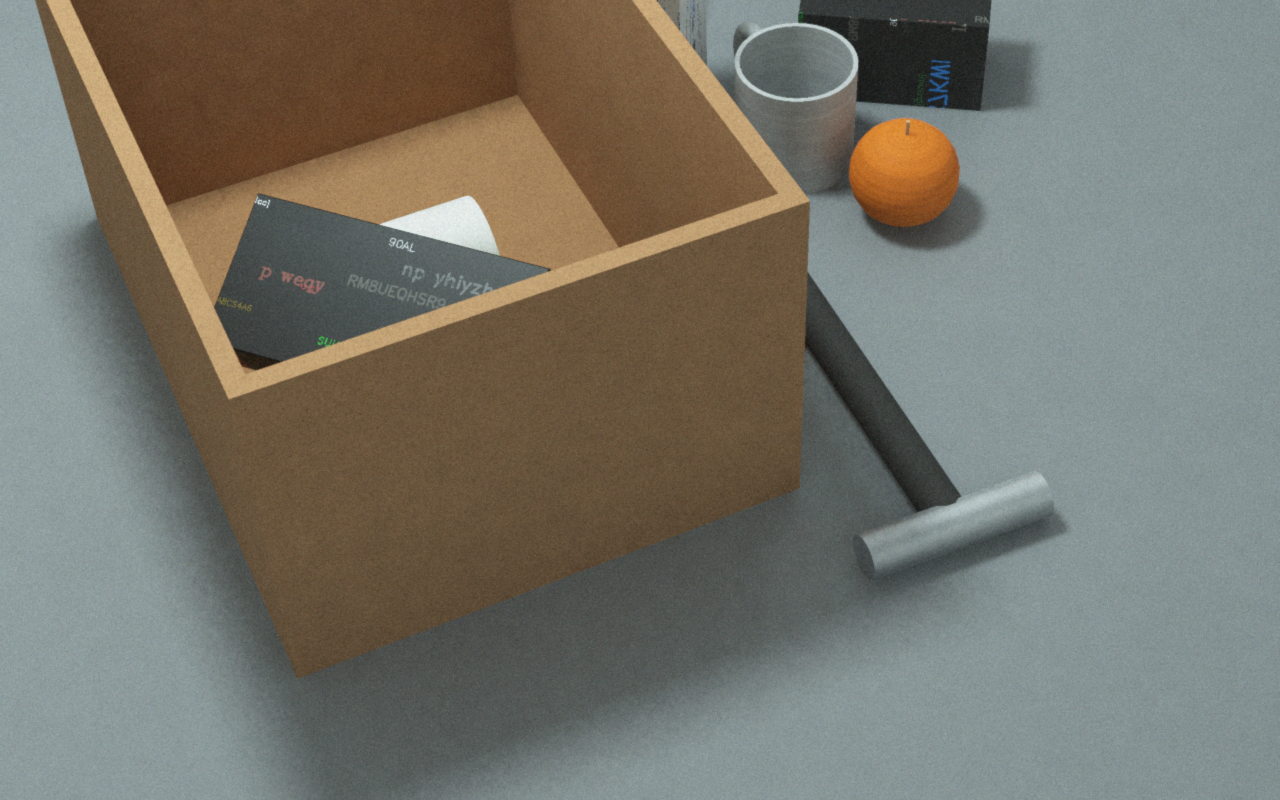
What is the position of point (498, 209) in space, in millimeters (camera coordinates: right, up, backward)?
(-90, 122, -1422)

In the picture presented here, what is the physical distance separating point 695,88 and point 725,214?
10.1cm

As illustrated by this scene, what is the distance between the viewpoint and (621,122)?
4.276 ft

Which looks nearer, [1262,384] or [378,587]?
[378,587]

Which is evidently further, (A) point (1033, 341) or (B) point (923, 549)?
(A) point (1033, 341)

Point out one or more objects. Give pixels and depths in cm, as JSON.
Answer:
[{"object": "mug", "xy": [799, 72], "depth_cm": 144.8}]

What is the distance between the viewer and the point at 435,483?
1.123 m

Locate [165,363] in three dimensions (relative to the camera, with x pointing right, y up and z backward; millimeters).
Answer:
(-278, 21, -1305)

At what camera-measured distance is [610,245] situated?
139.6cm

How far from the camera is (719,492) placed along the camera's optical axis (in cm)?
123.1

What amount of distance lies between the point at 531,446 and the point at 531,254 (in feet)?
0.926

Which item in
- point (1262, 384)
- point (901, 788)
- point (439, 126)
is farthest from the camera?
point (439, 126)

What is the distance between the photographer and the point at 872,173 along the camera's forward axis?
1.366 metres

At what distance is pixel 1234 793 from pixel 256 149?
72.5 centimetres

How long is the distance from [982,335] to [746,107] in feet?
0.685

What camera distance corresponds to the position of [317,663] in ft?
3.876

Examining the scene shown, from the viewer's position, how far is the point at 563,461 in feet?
3.788

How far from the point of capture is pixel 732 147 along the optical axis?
1142mm
